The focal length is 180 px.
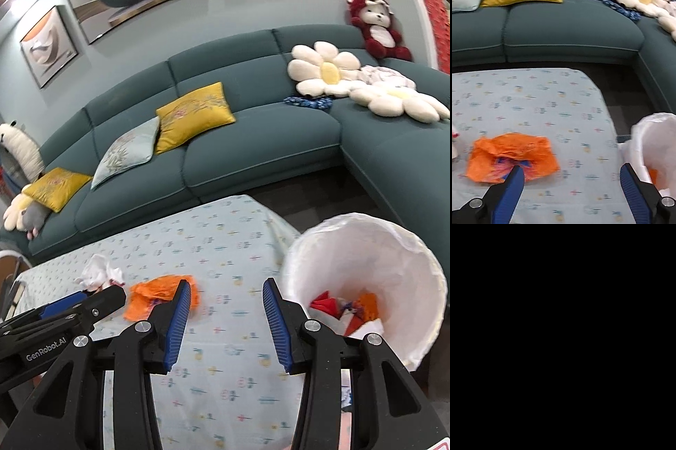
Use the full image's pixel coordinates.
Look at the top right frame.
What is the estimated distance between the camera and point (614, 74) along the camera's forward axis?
46.77 inches

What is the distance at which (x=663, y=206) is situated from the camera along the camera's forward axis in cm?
6.8

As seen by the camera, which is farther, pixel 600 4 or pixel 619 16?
pixel 600 4

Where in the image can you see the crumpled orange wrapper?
[511,161]

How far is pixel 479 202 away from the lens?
0.248ft

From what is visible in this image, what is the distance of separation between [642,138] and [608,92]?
769 millimetres

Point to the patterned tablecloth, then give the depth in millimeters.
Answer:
(540, 221), 238 millimeters

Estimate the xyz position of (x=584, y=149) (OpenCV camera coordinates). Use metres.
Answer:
(0.037, 0.069, 0.326)

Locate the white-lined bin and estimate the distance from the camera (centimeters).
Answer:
[673,150], 42.6 centimeters

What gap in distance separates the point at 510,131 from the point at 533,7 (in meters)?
0.712

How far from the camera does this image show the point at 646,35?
2.774 feet

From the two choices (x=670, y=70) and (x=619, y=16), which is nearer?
(x=670, y=70)

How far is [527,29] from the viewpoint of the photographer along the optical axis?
0.722 metres

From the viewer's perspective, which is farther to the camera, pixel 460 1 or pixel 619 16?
pixel 619 16

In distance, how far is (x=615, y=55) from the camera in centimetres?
87.8

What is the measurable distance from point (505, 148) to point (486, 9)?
0.795 m

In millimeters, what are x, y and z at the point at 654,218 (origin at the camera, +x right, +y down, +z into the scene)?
(42, 49, 66)

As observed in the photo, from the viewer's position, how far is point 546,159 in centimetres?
28.5

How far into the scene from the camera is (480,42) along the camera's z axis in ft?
2.301

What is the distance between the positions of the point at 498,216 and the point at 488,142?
225mm
